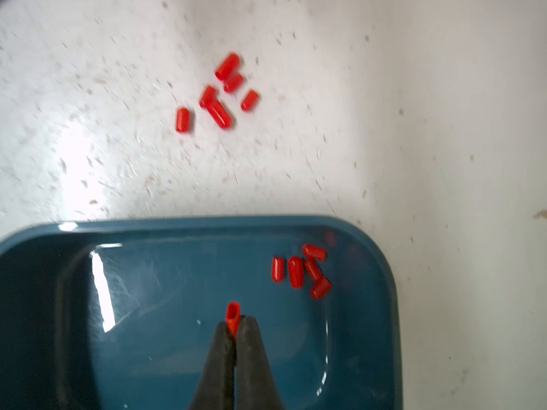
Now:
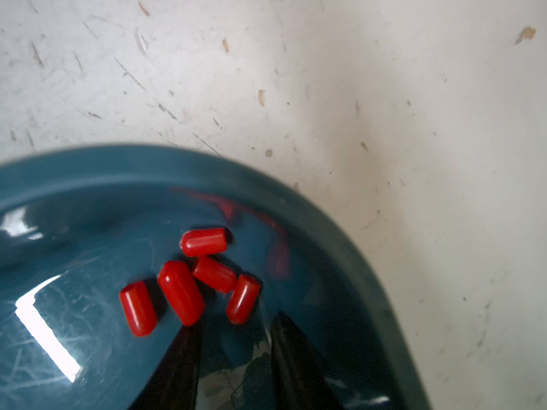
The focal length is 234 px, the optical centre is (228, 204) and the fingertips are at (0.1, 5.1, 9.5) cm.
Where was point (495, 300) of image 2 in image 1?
[472, 371]
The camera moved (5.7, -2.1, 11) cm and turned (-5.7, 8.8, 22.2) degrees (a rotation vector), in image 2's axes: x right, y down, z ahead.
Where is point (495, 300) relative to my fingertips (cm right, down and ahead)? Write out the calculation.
Match in image 1: (472, 371)
Lens distortion: small
With the camera's turn undone = (472, 371) rotated by (5.7, -8.8, -22.2) degrees = (431, 241)
Disparity in x = 431 - 495 = -64 px
Pixels from centre = 431 - 228 = 203 px
Depth = (focal length · move right - pixels from centre · move ahead) / disparity = (234 · 5.7 - 203 · 11) / (-64) = (1333.8 - 2233) / (-64) = -899.2 / (-64) = 14.1 cm
Right of the camera ≈ 16.2 cm
Down from the camera ≈ 5.5 cm
From the fingertips = (right, down, depth) - fingertips = (16.2, 5.5, 14.1) - (0.1, 5.1, 9.5) = (16.1, 0.4, 4.6) cm
If I closed now, would that point be between the fingertips? no
